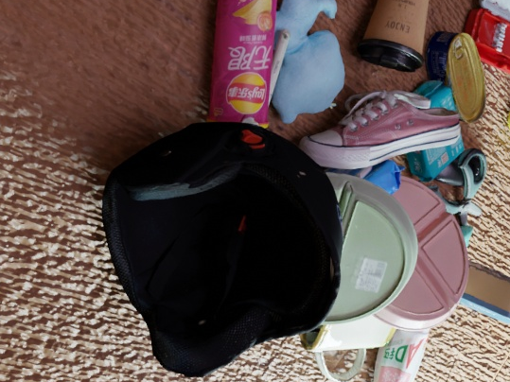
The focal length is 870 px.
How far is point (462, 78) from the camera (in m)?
1.290
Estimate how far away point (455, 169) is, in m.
1.373
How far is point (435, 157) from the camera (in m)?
1.265
